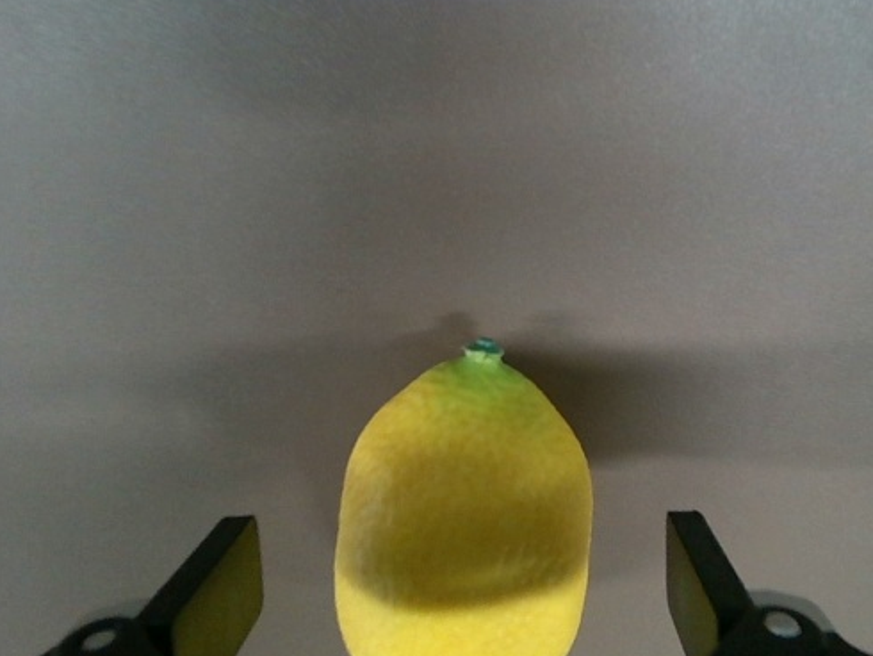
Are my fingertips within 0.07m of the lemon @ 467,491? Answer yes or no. yes
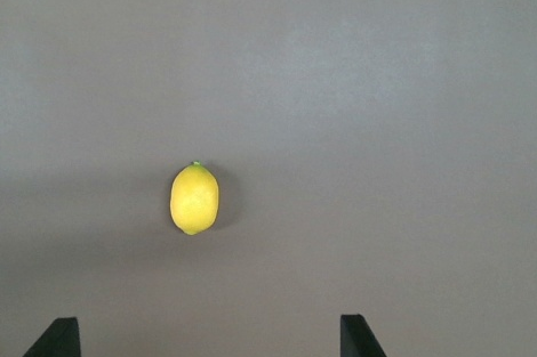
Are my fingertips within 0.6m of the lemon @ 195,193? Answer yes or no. yes
